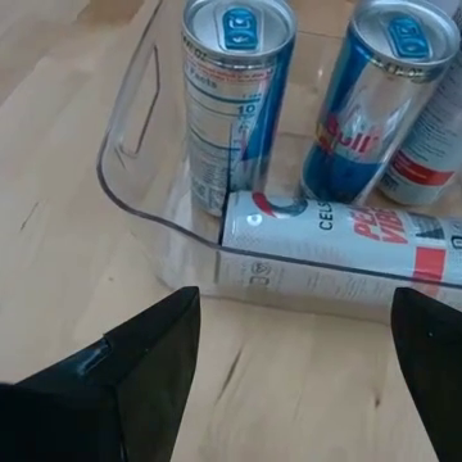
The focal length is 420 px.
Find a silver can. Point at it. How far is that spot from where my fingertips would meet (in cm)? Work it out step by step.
Where the fingertips would meet: pixel (283, 308), depth: about 11.0 cm
Silver can: pixel (239, 31), depth: about 19.0 cm
Forward = object depth - fingertip depth = 19.0 - 11.0 = 8.0 cm
Right of the fingertips: about -1.3 cm
Down from the fingertips: about -11.3 cm
Distance = sqrt(forward^2 + right^2 + down^2) = sqrt(8.0^2 + (-1.3)^2 + (-11.3)^2) = 13.9 cm
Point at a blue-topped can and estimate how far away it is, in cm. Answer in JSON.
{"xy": [399, 46], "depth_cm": 20.9}
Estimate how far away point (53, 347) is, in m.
0.254
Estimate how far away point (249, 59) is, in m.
0.187
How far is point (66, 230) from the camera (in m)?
0.293
